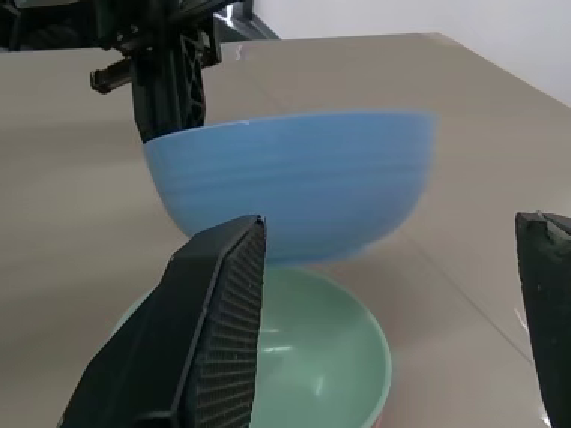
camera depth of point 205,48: 34.9 cm
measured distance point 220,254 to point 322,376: 27.3 cm
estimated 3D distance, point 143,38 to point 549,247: 28.2 cm
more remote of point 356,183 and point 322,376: point 322,376
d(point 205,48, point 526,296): 28.9 cm
